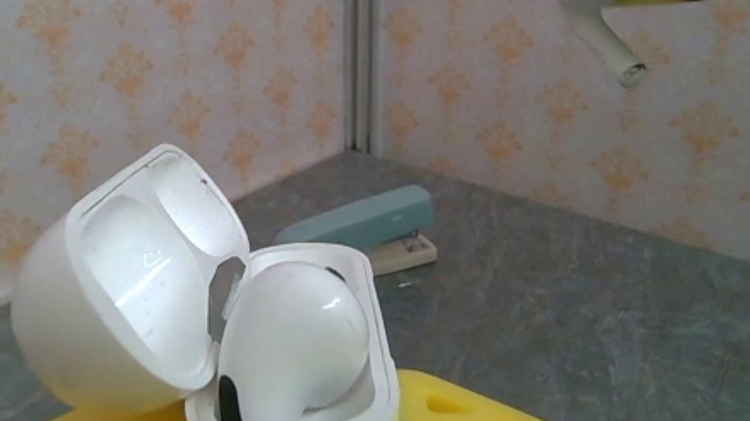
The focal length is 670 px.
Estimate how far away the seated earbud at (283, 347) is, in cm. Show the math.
True span ≈ 1.5 cm
Opposite edges: (221, 347), (367, 347)
Span in the image = 367 - 221 = 146 px
Depth = focal length × true span / span in the image = 670 × 1.5 / 146 = 6.9 cm
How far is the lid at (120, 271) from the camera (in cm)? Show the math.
True span ≈ 2.1 cm
Opposite edges: (75, 206), (202, 386)
Span in the image = √((202 - 75)² + (386 - 206)²) = 220 px
Depth = focal length × true span / span in the image = 670 × 2.1 / 220 = 6.4 cm
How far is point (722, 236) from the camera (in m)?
0.662
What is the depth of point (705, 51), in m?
0.629
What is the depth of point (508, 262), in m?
0.607
